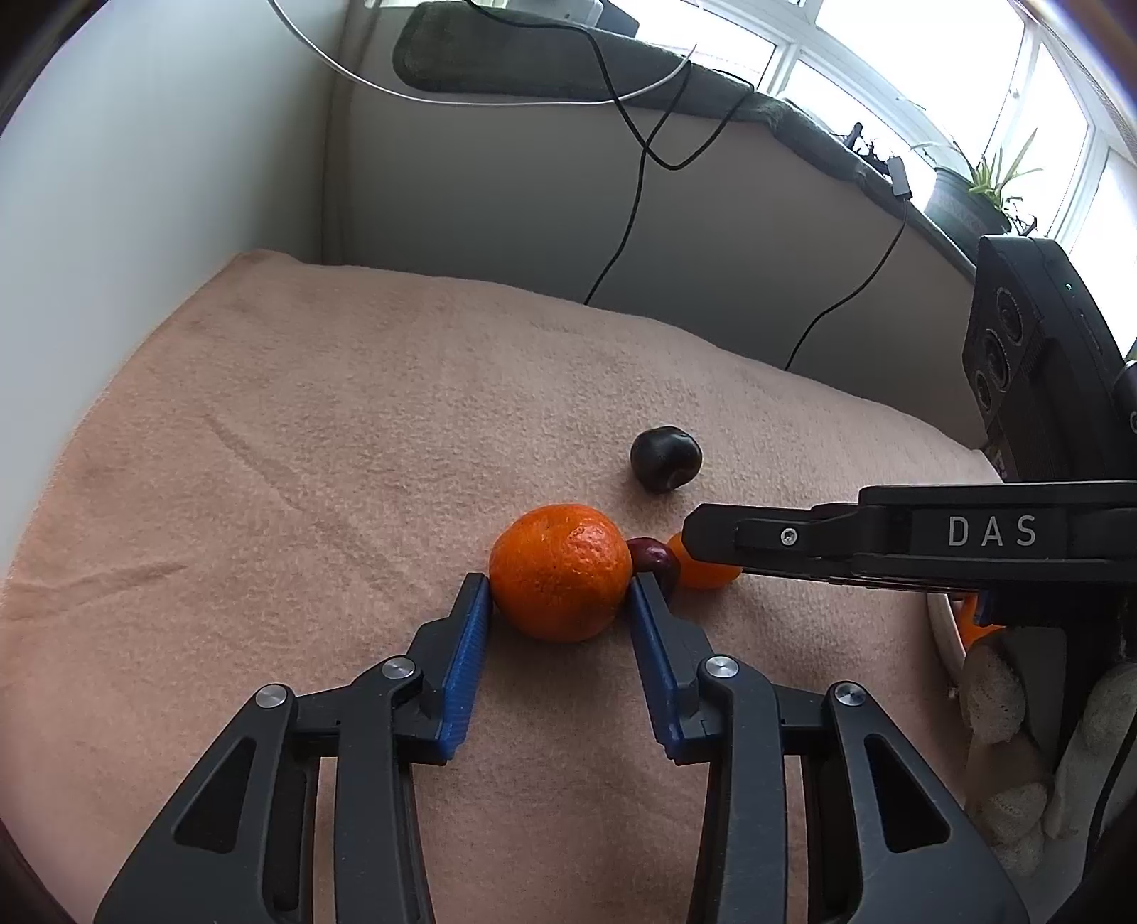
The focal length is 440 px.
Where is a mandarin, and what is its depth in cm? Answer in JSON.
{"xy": [560, 571], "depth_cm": 10.9}
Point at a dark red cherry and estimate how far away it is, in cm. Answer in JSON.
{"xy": [652, 556], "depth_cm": 13.5}
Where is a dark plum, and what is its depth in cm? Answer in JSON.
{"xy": [666, 459], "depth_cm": 16.3}
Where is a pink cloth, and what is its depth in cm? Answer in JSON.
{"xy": [320, 441], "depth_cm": 14.5}
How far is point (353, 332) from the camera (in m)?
0.186
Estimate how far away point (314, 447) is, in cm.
14.2
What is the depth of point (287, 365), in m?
0.161
